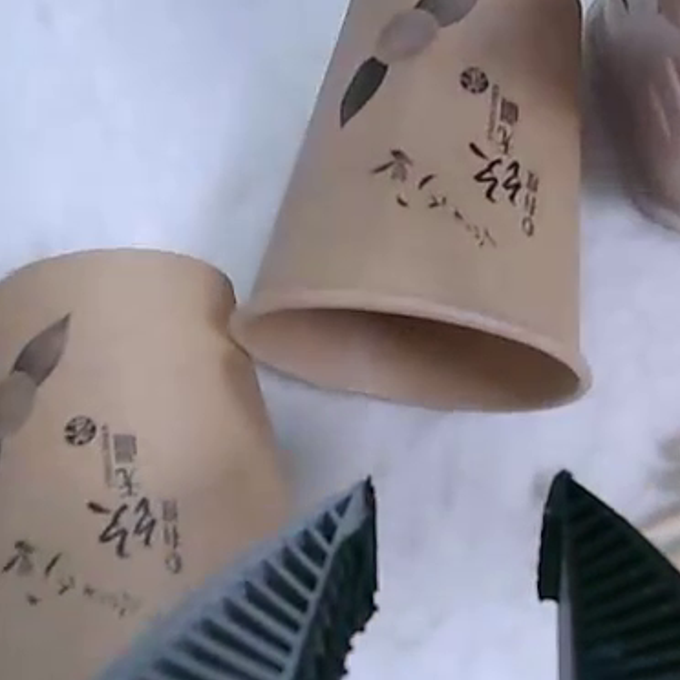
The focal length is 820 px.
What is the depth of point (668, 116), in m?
0.173
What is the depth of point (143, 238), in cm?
22.0
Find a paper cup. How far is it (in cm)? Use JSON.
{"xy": [417, 284], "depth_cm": 13.6}
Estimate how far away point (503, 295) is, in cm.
14.0
